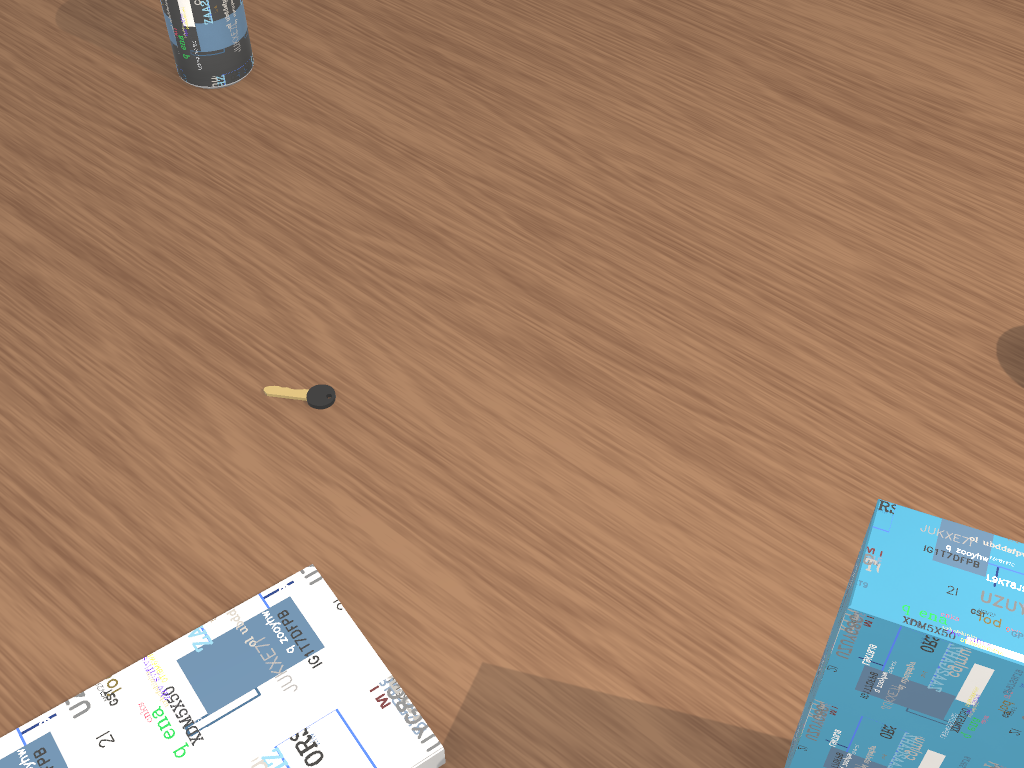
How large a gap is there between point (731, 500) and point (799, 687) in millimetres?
131

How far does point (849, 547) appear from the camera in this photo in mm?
765

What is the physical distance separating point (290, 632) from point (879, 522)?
34.8 centimetres

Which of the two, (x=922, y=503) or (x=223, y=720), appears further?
(x=922, y=503)

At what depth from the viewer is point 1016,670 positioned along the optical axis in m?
0.470

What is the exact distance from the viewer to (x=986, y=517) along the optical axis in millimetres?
779

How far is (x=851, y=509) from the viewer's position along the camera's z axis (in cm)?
78.4

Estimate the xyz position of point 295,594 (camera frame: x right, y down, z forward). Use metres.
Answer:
(-0.125, 0.121, 0.725)

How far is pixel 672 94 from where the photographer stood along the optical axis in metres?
1.073

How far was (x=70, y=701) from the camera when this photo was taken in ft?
2.234

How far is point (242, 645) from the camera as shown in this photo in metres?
0.703

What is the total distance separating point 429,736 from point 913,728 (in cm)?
25.7

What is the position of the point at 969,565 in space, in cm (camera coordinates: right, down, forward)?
(18.0, 7.1, 49.5)

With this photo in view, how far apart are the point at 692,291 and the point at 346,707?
40.3 centimetres

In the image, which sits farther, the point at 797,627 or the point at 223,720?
the point at 797,627

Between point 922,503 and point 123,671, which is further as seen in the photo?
point 922,503

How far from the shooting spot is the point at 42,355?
875 mm
